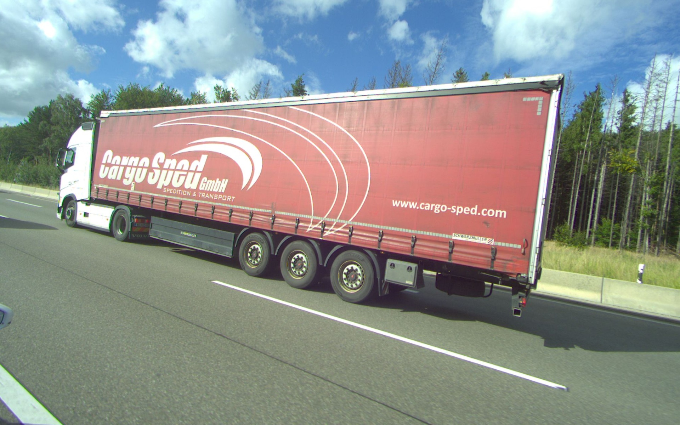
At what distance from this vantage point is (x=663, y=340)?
23.1 feet

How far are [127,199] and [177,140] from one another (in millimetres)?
2804

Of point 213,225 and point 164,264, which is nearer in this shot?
point 164,264

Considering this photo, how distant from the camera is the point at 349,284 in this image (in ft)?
22.2

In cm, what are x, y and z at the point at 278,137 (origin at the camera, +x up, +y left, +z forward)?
(180, 139, 779)

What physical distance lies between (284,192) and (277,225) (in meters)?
0.72

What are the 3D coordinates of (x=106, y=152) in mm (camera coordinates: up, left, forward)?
(2280, 7982, 11861)

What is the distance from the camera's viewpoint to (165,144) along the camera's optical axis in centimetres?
995

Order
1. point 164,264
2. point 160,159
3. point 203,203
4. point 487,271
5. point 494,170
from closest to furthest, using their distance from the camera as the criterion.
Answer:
point 494,170
point 487,271
point 164,264
point 203,203
point 160,159

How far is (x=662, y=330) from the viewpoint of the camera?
26.7 ft

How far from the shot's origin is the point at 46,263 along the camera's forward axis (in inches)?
258

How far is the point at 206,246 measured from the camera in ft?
29.0

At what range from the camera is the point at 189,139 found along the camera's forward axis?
372 inches

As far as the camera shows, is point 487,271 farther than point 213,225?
No

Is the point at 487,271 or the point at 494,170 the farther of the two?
the point at 487,271

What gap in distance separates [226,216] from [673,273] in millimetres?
19139

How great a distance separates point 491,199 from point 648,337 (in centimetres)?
490

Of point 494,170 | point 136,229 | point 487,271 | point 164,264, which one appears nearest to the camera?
point 494,170

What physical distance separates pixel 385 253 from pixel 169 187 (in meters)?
6.58

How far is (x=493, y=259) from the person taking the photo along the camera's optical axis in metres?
5.31

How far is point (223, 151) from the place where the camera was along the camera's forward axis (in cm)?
872

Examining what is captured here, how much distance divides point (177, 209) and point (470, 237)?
758 centimetres

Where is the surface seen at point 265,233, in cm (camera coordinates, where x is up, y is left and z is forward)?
(-27, 186, 858)
